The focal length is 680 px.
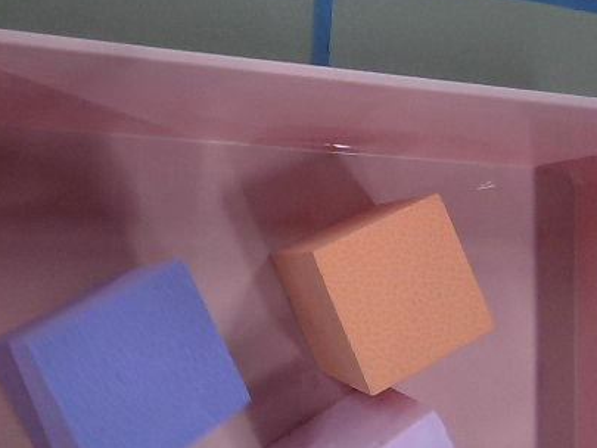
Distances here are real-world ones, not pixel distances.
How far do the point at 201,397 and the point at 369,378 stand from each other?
7.3cm

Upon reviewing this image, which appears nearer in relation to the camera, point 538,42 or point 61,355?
point 61,355

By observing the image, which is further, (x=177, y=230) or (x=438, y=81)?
(x=177, y=230)

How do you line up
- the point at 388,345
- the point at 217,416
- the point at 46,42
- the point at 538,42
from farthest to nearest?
the point at 538,42
the point at 388,345
the point at 217,416
the point at 46,42

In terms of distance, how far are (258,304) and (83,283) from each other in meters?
0.079

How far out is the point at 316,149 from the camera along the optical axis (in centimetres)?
33.1

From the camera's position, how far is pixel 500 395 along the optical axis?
358 mm

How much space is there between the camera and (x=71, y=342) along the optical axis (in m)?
0.217

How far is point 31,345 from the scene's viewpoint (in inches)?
8.36

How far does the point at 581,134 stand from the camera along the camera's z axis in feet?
0.986

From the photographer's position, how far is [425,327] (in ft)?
0.916

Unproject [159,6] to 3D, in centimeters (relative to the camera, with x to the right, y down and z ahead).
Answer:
(-6.5, -10.2, 31.6)

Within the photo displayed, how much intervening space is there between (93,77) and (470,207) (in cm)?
20.8

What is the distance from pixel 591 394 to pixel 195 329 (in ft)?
0.783

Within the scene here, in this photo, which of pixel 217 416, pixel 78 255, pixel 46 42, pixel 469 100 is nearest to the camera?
pixel 46 42

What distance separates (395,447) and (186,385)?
0.091 meters

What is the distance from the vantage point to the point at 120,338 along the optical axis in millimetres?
223

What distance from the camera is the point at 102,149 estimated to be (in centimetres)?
30.2

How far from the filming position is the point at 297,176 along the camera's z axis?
329mm

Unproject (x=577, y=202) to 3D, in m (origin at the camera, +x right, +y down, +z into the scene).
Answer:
(0.153, -0.012, 0.377)

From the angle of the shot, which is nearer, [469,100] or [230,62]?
[230,62]

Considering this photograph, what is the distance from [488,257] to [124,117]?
0.198 meters

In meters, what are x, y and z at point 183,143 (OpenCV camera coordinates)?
(-0.053, -0.037, 0.313)
